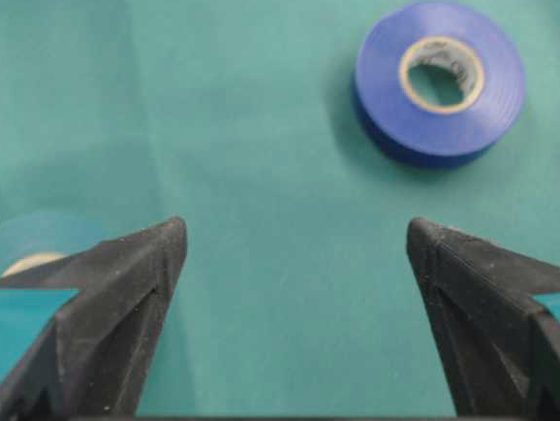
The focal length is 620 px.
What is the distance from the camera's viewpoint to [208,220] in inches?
10.51

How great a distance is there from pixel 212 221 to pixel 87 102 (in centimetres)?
7.9

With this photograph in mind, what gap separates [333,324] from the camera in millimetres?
256

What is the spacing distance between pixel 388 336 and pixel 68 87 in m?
0.18

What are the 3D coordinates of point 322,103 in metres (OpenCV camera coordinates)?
(0.019, -0.049, 0.287)

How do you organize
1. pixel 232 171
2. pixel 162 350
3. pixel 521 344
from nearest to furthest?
pixel 521 344, pixel 162 350, pixel 232 171

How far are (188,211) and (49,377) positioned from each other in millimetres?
171

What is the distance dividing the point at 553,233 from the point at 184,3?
19.9 cm

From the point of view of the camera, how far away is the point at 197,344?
25.1 centimetres

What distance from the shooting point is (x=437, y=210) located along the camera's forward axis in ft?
0.90

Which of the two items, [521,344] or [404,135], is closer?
[521,344]

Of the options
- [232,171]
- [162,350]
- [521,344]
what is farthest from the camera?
[232,171]

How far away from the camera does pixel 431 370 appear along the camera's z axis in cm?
25.3

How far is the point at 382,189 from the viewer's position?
0.905 ft

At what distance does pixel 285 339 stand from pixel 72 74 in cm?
15.2

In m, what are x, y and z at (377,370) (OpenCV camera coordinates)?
(0.039, 0.064, 0.252)

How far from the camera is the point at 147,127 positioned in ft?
0.91

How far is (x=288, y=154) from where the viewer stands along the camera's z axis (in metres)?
0.28

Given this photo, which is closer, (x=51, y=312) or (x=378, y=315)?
(x=51, y=312)

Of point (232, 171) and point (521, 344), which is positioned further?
point (232, 171)

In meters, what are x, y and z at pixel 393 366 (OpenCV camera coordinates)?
(0.046, 0.062, 0.252)

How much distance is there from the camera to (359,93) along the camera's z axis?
271mm

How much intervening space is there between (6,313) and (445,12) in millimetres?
243
